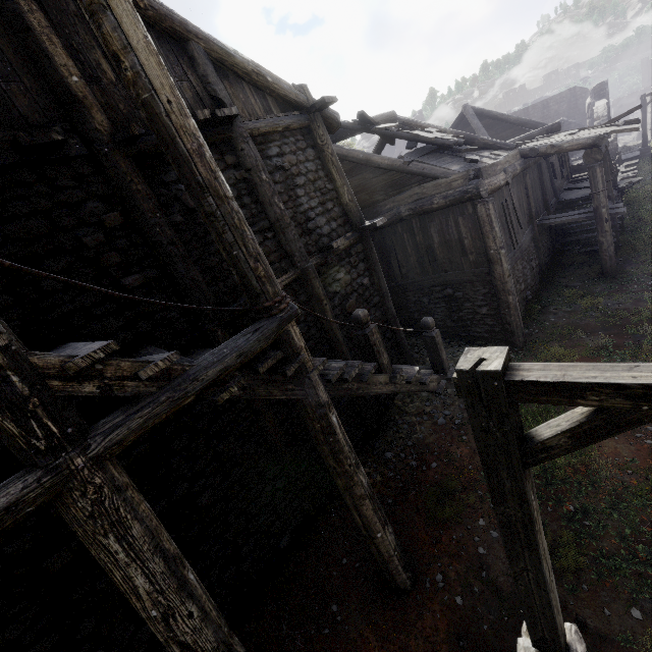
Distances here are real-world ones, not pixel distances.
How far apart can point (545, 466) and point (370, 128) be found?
10.7 m

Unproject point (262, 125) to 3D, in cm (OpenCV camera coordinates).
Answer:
(-127, -401, 652)

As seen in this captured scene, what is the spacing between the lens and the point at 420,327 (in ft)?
40.4

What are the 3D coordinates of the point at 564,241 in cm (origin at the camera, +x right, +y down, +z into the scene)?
(1099, -387, 1499)

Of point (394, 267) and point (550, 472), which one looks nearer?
point (550, 472)

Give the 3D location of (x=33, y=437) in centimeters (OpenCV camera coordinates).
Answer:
(-201, 77, 224)

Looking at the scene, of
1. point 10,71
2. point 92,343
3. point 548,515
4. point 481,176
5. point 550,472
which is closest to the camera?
point 92,343

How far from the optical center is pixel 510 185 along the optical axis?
11289 millimetres

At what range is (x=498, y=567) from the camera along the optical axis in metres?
5.29

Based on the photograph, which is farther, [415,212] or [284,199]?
[415,212]

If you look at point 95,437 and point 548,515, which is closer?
point 95,437

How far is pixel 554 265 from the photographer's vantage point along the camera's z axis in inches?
559

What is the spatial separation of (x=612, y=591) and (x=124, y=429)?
6.63m

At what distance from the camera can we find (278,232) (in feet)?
21.9

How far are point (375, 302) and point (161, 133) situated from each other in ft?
22.1

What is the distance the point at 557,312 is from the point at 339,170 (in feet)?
29.4

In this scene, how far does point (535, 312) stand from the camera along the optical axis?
11188mm

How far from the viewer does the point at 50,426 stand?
7.55ft

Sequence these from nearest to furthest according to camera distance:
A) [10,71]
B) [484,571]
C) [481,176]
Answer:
[10,71]
[484,571]
[481,176]

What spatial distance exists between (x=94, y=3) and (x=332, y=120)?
20.1ft

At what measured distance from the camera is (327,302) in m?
7.38

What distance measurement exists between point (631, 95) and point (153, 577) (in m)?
88.7

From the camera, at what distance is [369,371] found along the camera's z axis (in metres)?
4.91
